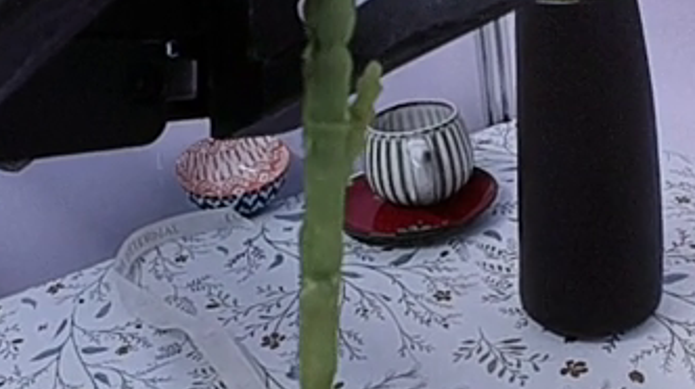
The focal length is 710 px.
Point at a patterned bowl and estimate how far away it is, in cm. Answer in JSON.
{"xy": [235, 164], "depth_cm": 73.0}
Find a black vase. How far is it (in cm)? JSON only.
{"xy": [591, 159], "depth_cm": 38.0}
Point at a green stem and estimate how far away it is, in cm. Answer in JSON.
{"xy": [329, 130], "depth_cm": 7.1}
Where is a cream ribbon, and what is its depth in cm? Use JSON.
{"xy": [147, 304], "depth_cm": 57.4}
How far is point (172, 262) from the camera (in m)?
0.642
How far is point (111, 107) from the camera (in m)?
0.125
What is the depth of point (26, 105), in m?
0.113
